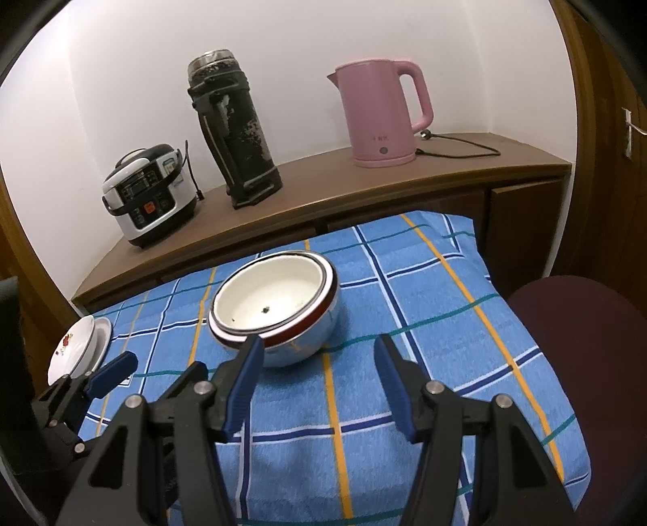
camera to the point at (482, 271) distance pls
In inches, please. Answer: 11.8in
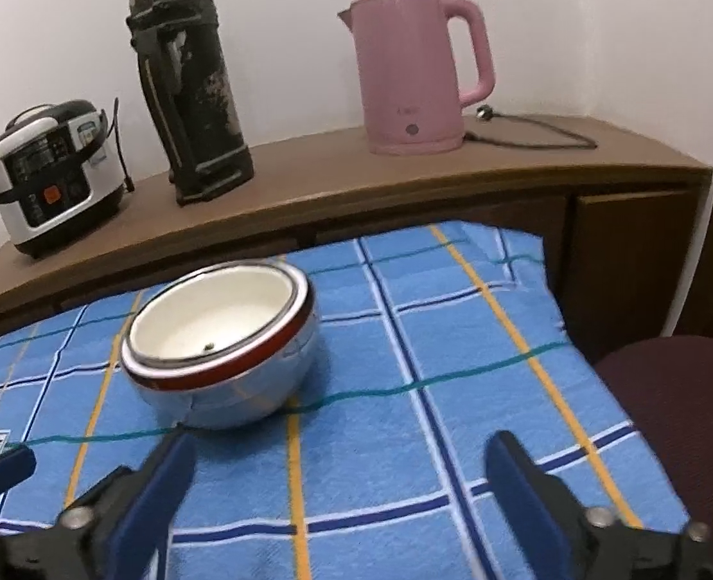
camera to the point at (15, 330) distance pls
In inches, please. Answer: 14.6in
